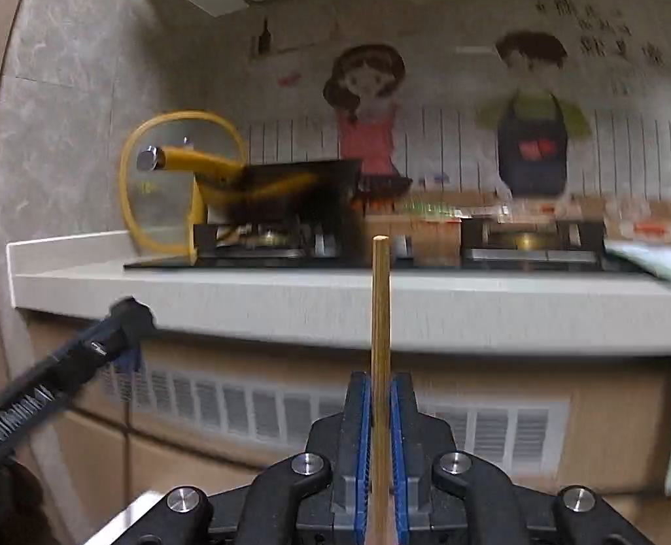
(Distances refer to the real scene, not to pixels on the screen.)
The segment joining pixel x=418, y=287 and pixel x=199, y=108 has a length of 93.6 cm.
The segment joining pixel x=429, y=30 and pixel x=409, y=481 has a length of 97.9 cm.
The segment joining pixel x=233, y=149 and pixel x=271, y=126 has a length of 12.4 cm.
The camera is separated from pixel x=271, y=126 by 97.0 cm.
